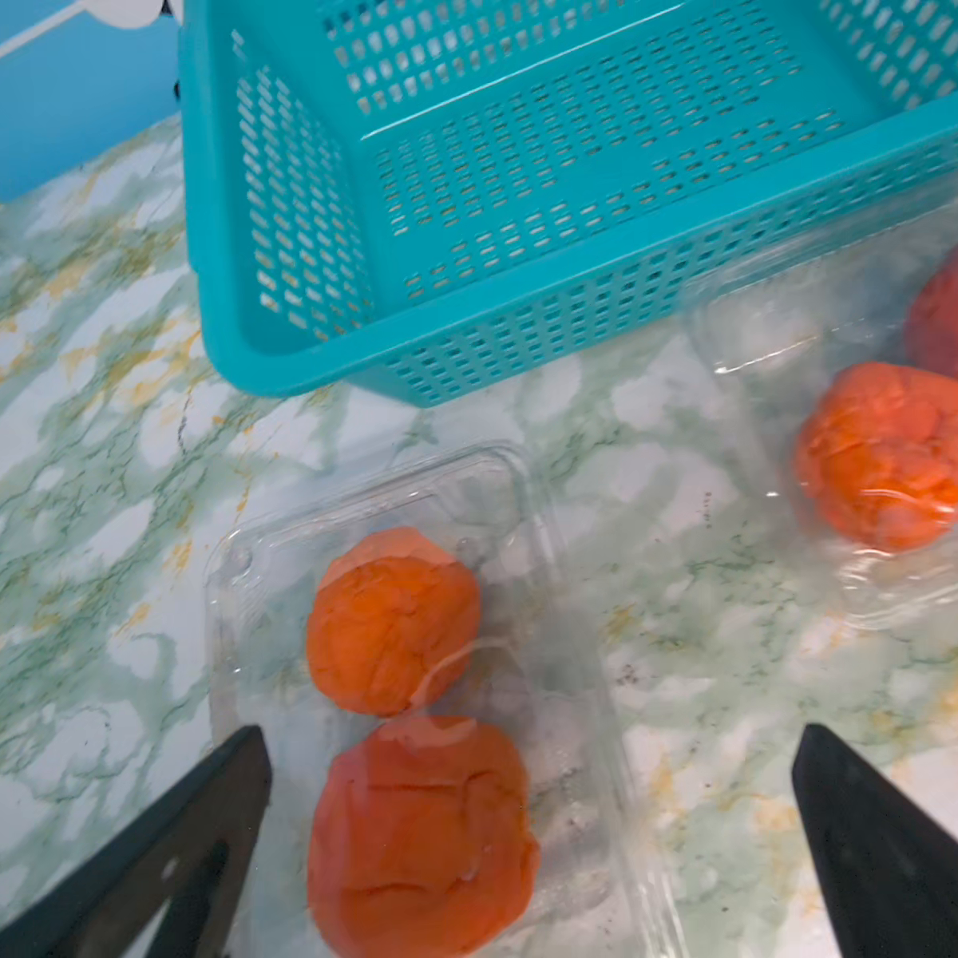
[request] What distance along the pointing axis separates the jaws from the container @ (533,686)? [m]
[reply] roughly 0.098 m
[request] How far ahead of your fingertips is the teal basket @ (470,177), counting only the way the gripper faces? [m]
[reply] roughly 0.297 m
[request] Left/right offset of the teal basket with respect to the end effector? [m]
[reply] left 0.030 m
[request] The gripper needs to line up with the container @ (533,686); what side-to-side move does that take? [m]
[reply] right 0.006 m
